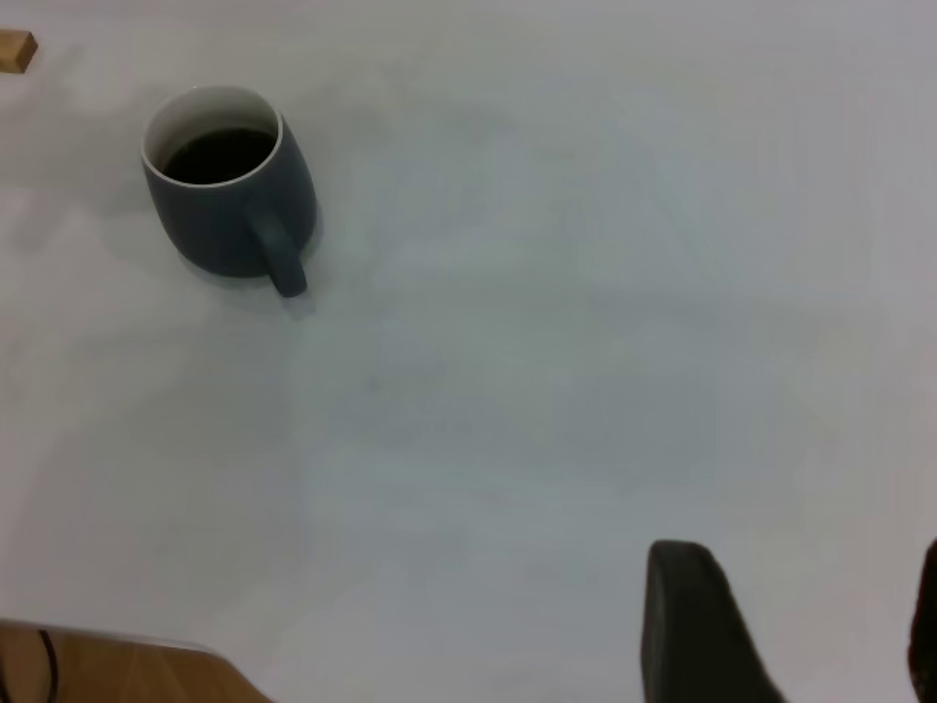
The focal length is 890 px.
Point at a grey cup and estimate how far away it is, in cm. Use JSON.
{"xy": [227, 183], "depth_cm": 49.3}
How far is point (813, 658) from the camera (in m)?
0.46
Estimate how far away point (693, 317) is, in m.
0.56
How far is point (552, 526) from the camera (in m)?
0.49
